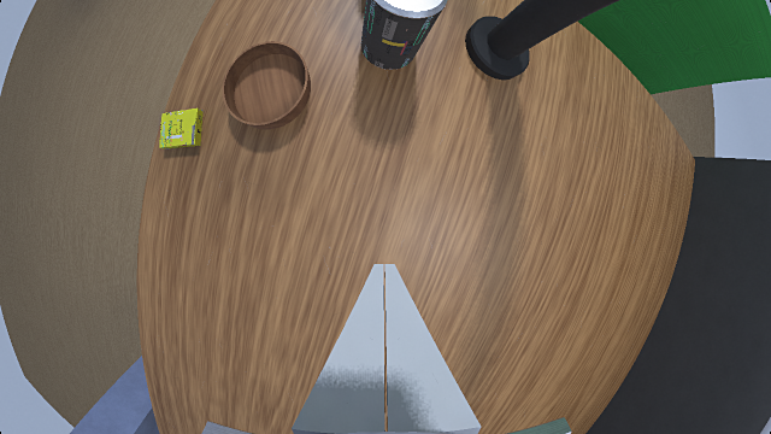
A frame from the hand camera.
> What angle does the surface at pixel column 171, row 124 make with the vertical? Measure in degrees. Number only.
90
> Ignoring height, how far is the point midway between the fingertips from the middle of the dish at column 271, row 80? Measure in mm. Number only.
189
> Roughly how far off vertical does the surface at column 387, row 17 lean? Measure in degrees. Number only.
1
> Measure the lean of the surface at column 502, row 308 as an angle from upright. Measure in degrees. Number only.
90
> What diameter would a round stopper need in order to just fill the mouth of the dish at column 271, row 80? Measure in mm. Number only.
91
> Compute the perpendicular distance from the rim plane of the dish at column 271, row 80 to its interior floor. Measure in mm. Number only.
28
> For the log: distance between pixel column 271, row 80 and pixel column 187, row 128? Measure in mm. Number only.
115
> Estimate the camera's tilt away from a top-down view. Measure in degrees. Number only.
11
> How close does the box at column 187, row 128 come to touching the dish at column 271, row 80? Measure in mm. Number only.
43
